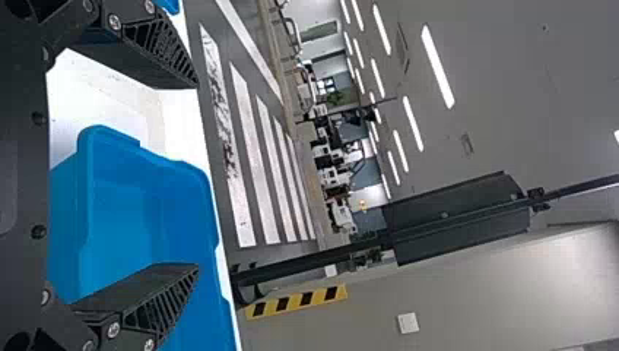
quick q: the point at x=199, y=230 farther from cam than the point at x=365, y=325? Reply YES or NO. NO.
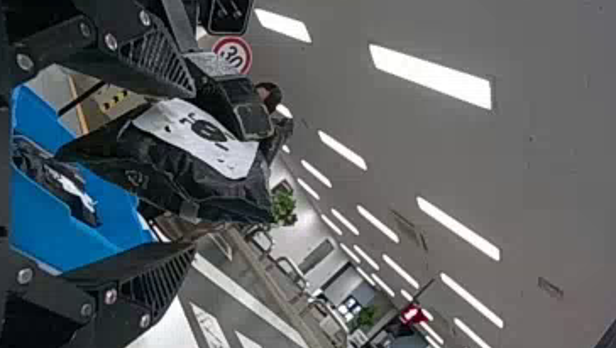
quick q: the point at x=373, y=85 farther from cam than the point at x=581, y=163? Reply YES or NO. YES.
